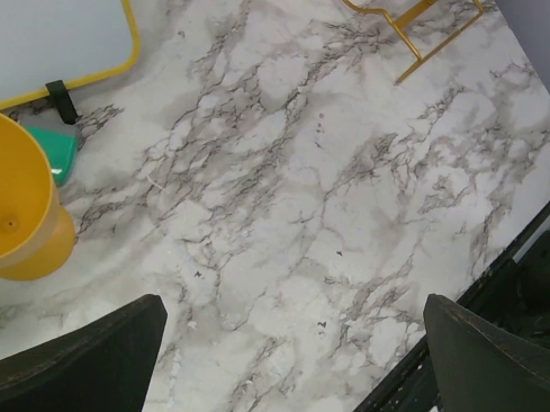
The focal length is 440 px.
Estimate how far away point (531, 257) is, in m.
0.600
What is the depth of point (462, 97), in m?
0.594
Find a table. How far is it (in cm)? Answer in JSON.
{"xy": [294, 334], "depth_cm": 44.8}
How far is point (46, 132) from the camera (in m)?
0.361
